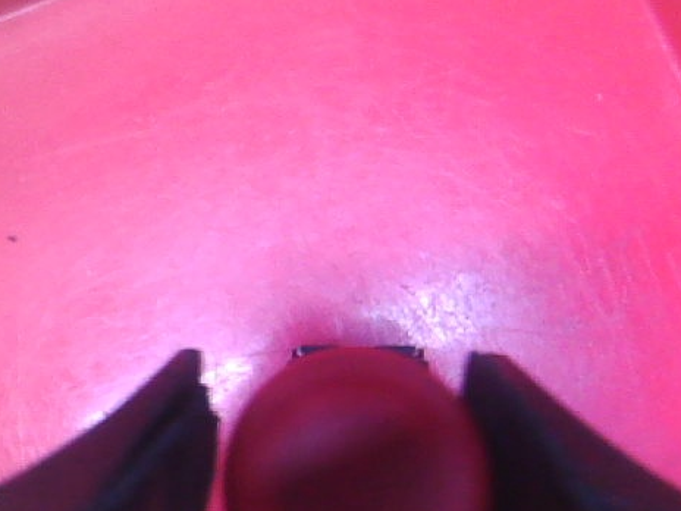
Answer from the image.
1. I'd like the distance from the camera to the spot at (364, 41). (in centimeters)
18.7 cm
